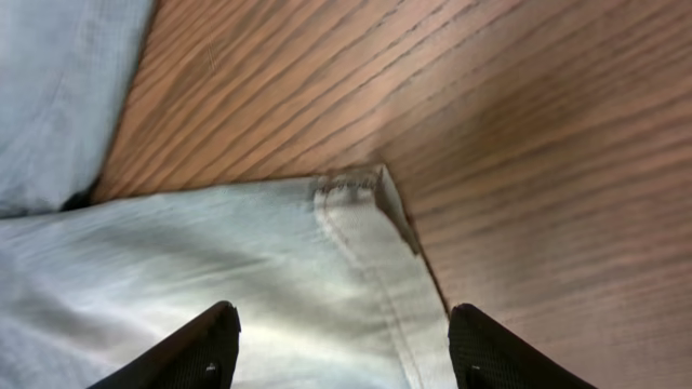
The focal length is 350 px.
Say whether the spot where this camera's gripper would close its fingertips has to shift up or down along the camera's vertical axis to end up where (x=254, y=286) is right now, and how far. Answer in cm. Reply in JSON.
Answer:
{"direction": "down", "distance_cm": 2.7}

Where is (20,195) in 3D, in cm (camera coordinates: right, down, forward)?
(-25.5, 0.2, 27.5)

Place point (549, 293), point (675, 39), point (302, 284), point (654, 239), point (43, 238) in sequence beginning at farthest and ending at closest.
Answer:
1. point (43, 238)
2. point (302, 284)
3. point (549, 293)
4. point (654, 239)
5. point (675, 39)

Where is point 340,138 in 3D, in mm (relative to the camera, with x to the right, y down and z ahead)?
(-1, -28, 180)

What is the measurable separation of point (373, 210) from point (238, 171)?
0.083 m

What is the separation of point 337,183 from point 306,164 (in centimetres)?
2.0

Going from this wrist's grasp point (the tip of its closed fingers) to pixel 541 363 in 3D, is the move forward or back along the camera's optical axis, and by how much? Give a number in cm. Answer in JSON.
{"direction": "back", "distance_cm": 3.4}

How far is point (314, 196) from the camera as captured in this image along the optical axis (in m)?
0.196

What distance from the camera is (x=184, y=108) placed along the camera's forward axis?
0.203 m

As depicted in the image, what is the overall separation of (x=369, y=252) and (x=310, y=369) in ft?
0.344

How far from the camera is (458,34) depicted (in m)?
0.149

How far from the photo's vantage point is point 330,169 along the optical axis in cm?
18.7

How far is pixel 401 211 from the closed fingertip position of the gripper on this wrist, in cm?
9.7

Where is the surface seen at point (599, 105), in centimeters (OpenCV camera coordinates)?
(10.5, -3.6, 14.2)

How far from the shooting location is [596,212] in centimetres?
15.6

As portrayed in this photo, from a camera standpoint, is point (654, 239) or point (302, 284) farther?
point (302, 284)

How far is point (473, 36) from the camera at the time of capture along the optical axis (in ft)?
0.484

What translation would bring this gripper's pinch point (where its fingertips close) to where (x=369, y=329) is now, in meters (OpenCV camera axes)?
(0.016, 0.049, 0.120)

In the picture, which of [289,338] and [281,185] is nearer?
[281,185]

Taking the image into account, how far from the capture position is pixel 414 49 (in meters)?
0.156

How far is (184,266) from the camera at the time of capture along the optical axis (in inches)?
9.66

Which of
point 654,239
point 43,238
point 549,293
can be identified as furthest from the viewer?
point 43,238

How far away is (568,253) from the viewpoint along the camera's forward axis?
6.50 inches

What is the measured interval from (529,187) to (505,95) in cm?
4.4

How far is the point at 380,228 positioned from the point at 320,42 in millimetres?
99

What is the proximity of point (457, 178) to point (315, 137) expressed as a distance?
0.246 ft
